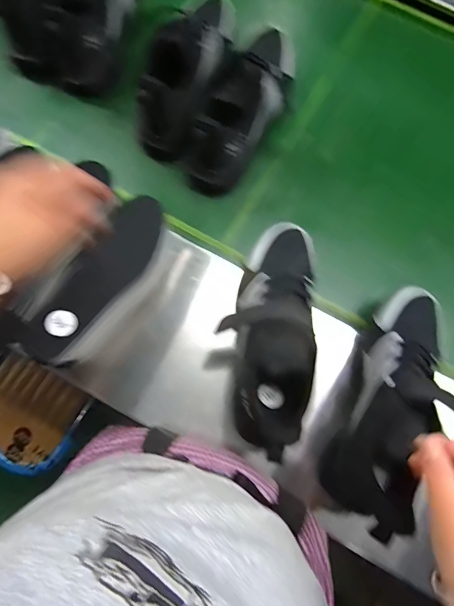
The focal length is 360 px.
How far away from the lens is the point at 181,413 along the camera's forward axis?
547 mm

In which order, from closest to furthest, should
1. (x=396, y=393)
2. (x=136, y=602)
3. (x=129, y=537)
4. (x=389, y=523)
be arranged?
(x=136, y=602) → (x=129, y=537) → (x=389, y=523) → (x=396, y=393)

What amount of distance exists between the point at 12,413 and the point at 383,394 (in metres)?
0.641

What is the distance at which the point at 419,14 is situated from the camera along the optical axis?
2.007ft

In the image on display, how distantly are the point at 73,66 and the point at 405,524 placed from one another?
2.278ft

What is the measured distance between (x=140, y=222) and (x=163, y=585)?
36.7 cm

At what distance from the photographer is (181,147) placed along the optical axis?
51.7 centimetres

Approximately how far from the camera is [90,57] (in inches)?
20.69

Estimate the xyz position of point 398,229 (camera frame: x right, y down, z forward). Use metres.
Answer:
(0.256, -0.109, 0.530)

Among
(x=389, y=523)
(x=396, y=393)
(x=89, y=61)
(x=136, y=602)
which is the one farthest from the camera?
(x=89, y=61)

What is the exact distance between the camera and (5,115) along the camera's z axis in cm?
56.1

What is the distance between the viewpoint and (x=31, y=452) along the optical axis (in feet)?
2.119

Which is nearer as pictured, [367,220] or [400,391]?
[400,391]

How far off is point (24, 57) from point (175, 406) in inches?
22.68

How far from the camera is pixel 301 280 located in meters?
0.411

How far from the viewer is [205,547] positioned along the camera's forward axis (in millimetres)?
223

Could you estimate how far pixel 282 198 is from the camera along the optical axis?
53.9 cm

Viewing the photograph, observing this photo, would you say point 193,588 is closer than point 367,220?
Yes

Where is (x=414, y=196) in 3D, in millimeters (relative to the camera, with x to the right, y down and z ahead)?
(275, -156, 523)

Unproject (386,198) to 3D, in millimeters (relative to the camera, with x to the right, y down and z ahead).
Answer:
(239, -156, 532)

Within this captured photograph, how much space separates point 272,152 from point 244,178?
0.055 meters

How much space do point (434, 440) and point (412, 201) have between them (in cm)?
37.7

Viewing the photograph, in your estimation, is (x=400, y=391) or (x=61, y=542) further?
(x=400, y=391)
